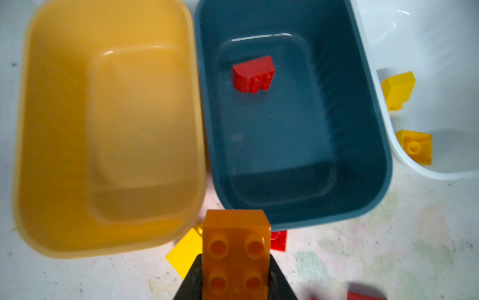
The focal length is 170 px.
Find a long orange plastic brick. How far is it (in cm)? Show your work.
Location: (237, 231)
Edge pixels: (202, 254), (269, 255)
Apparent size = sqrt((269 - 202)^2 + (255 - 254)^2) = 67 px
True size: about 2.9 cm
Distance from the camera = focal length * true size / apparent size = 170 * 2.9 / 67 = 7.4 cm
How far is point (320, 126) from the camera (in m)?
0.22
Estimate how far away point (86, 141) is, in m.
0.21
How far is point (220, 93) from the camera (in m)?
0.22
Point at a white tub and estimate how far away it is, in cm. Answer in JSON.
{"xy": [419, 36], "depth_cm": 22.3}
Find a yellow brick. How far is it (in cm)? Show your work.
Location: (398, 85)
Edge pixels: (396, 75), (403, 102)
Apparent size = sqrt((403 - 396)^2 + (102 - 75)^2) = 28 px
True size: about 3.4 cm
Distance from the camera = focal length * true size / apparent size = 170 * 3.4 / 28 = 20.6 cm
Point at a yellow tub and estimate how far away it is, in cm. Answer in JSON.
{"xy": [108, 190], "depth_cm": 20.1}
